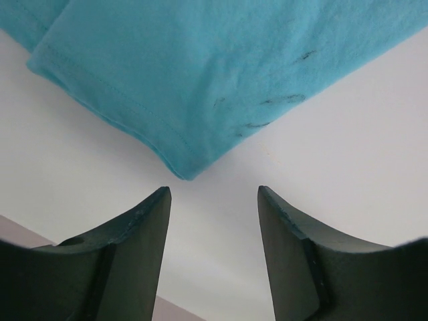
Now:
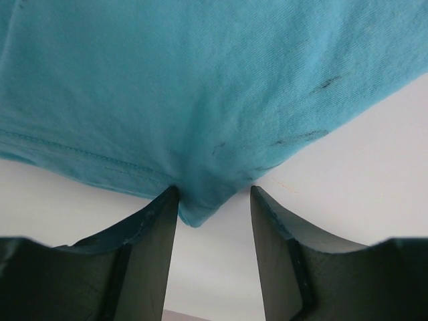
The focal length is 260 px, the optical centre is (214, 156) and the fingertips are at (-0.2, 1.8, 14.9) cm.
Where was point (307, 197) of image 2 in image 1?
[287, 168]
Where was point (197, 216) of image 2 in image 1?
[192, 167]
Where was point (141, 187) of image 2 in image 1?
[146, 131]
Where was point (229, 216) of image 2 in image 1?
[220, 177]
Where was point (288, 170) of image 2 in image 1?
[273, 137]
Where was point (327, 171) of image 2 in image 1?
[304, 142]
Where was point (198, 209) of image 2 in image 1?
[194, 160]
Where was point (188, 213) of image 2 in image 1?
[184, 164]
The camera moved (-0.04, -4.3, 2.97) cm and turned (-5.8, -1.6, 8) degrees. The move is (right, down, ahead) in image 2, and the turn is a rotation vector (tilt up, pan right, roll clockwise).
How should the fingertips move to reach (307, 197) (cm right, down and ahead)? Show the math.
Match in image 1: (287, 168)
Lens distortion: small
Corrected for the turn = (287, 168) rotated by (5.8, 1.6, -8) degrees = (294, 131)
Disparity in y = 131 - 197 = -66 px
Pixels from centre = 131 - 156 = -25 px
Depth = (focal length * move down - pixels from centre * move ahead) / disparity = (260 * (-4.3) - (-25) * 2.97) / (-66) = (-1118 - (-74.25)) / (-66) = -1043.75 / (-66) = 15.8 cm
Right of the camera = (x - centre x) * depth / focal length = (307 - 214) * 15.8 / 260 = 5.7 cm
Down from the camera = (y - centre y) * depth / focal length = (197 - 156) * 15.8 / 260 = 2.5 cm
Offset = (right, down, depth) - fingertips = (5.7, 2.5, 15.8) - (-0.2, 1.8, 14.9) = (5.9, 0.7, 0.9) cm
Between the fingers? no
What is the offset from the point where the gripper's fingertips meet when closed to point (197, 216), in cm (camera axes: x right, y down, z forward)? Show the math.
Match in image 1: (192, 167)
Lens distortion: small
Corrected for the turn = (192, 167) rotated by (5.8, 1.6, -8) degrees = (199, 143)
Disparity in y = 143 - 216 = -73 px
Pixels from centre = 143 - 156 = -13 px
Depth = (focal length * move down - pixels from centre * move ahead) / disparity = (260 * (-4.3) - (-13) * 2.97) / (-73) = (-1118 - (-38.61)) / (-73) = -1079.39 / (-73) = 14.8 cm
Right of the camera = (x - centre x) * depth / focal length = (197 - 214) * 14.8 / 260 = -1.0 cm
Down from the camera = (y - centre y) * depth / focal length = (216 - 156) * 14.8 / 260 = 3.4 cm
Offset = (right, down, depth) - fingertips = (-1.0, 3.4, 14.8) - (-0.2, 1.8, 14.9) = (-0.8, 1.6, -0.1) cm
Between the fingers? yes
